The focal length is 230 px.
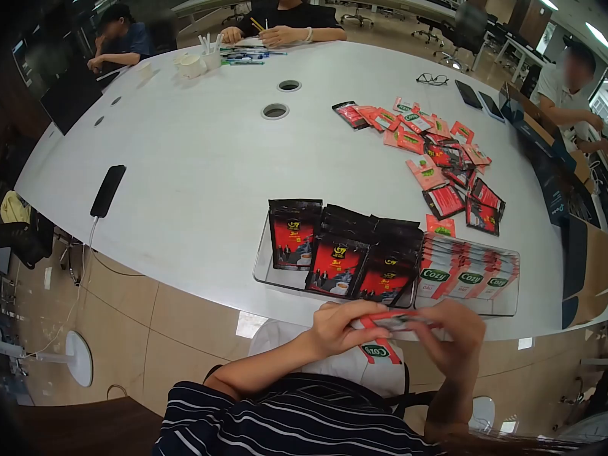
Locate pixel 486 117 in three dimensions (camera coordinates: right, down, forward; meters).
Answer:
(0.586, -0.361, 0.519)

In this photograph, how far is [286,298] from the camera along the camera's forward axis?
335 millimetres

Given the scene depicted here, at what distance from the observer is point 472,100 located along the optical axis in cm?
54.8

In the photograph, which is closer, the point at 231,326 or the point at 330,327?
the point at 330,327

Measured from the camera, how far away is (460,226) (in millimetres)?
370

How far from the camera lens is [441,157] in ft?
1.386

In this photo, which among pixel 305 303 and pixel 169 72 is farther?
pixel 169 72

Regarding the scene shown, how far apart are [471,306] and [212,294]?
1.455 feet

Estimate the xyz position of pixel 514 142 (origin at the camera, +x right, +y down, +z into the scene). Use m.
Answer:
(0.678, -0.281, 0.484)

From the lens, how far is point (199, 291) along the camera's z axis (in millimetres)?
341

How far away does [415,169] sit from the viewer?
41.6 centimetres

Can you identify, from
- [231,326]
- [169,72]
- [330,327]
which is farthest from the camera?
[231,326]

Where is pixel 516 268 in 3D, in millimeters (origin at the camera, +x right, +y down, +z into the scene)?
(345, 69, 258)

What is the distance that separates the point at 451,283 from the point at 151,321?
52.53 inches

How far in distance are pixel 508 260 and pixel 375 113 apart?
1.361 ft

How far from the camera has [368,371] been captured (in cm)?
43.4

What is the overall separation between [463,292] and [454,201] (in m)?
0.182

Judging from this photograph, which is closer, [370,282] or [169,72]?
[370,282]

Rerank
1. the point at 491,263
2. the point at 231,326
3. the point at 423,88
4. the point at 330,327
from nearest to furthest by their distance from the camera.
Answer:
the point at 330,327 < the point at 491,263 < the point at 423,88 < the point at 231,326

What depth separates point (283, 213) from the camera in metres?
0.297

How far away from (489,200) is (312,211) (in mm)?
405

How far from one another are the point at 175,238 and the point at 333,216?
0.273 m

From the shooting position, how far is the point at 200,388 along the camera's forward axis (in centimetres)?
24.1
